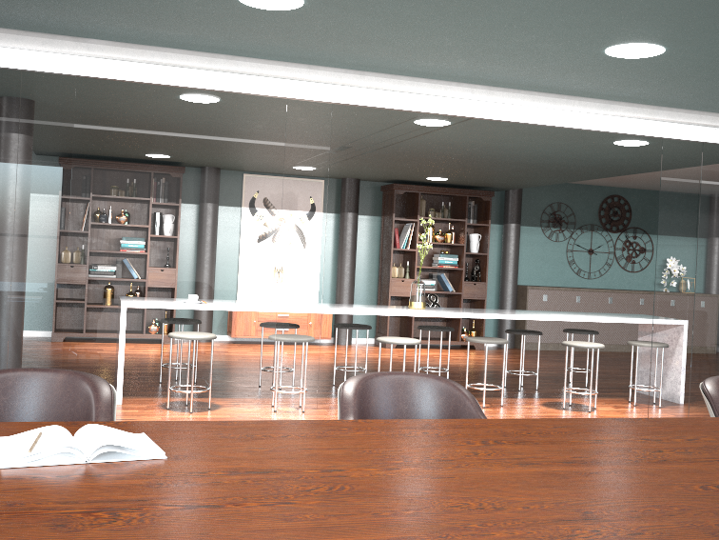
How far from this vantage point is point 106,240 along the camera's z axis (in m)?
4.05

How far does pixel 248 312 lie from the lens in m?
4.27

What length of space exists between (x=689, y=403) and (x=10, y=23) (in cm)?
422

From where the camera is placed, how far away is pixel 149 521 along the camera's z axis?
46.6 inches

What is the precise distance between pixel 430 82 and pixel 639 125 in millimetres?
1346

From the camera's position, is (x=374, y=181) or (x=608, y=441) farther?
(x=374, y=181)

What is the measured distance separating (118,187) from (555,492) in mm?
3106

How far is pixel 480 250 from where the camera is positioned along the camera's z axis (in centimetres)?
1072

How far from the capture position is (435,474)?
1.53 metres

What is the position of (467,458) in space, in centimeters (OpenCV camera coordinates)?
(21, 37, 167)

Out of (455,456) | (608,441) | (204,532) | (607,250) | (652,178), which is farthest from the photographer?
(607,250)

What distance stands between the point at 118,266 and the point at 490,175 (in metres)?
5.77

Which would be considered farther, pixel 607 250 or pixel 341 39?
pixel 607 250

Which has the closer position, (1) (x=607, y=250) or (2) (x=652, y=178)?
(2) (x=652, y=178)

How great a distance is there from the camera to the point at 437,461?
1.63 metres

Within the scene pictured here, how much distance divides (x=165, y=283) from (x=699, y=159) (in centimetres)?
321

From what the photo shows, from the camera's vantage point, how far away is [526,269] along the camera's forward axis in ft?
37.0

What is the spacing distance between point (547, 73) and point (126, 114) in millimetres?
2063

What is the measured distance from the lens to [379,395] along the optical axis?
2391mm

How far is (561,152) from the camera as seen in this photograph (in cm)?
700

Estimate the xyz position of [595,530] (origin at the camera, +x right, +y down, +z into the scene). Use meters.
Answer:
(0.35, 0.38, 1.26)

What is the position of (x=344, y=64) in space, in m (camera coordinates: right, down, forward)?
(-0.07, -1.01, 4.15)

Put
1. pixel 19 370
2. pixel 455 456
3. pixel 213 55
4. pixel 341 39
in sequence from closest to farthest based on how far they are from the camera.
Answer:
pixel 455 456 < pixel 19 370 < pixel 341 39 < pixel 213 55
